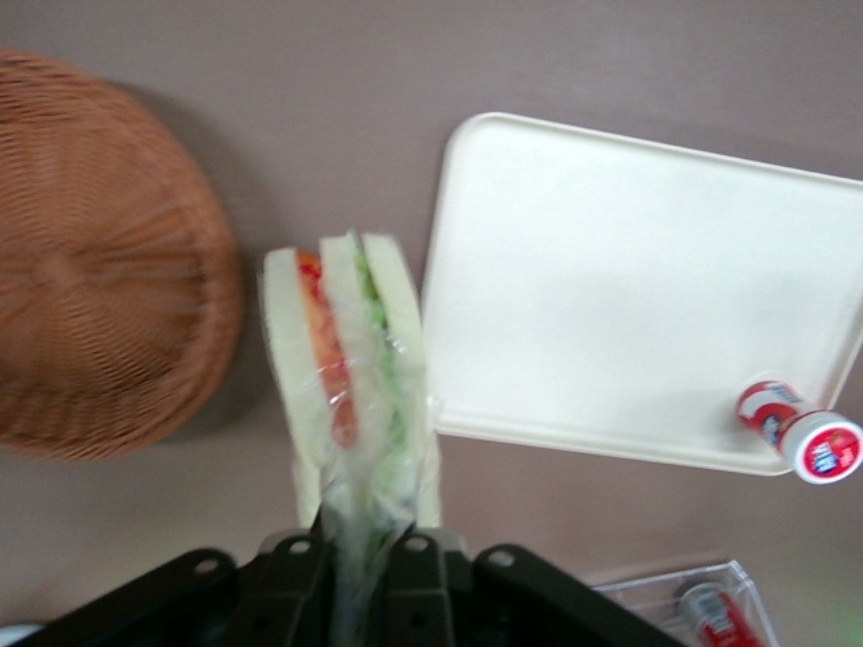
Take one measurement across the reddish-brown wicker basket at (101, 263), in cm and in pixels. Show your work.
Actual size ≈ 26.6 cm
Opposite edges: (122, 90), (122, 452)
Size in the image = 452 − 90 = 362 px
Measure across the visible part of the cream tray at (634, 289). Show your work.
Actual size ≈ 27.4 cm
Opposite edges: (631, 458), (673, 147)
Size in the image = √((673 − 631)² + (458 − 147)²) = 314 px
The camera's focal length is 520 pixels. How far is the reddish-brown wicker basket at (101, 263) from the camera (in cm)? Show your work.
Distance = focal length × actual size / size in the image = 520 × 26.6 / 362 = 38.2 cm
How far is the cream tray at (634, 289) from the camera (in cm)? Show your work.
Distance = focal length × actual size / size in the image = 520 × 27.4 / 314 = 45.4 cm
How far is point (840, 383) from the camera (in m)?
0.47
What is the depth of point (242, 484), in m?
0.49
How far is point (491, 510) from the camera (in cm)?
50.4
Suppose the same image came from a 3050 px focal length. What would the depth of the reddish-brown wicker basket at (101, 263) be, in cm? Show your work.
Distance = focal length × actual size / size in the image = 3050 × 26.6 / 362 = 224.1 cm
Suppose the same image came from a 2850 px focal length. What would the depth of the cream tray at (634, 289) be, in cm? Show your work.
Distance = focal length × actual size / size in the image = 2850 × 27.4 / 314 = 248.7 cm
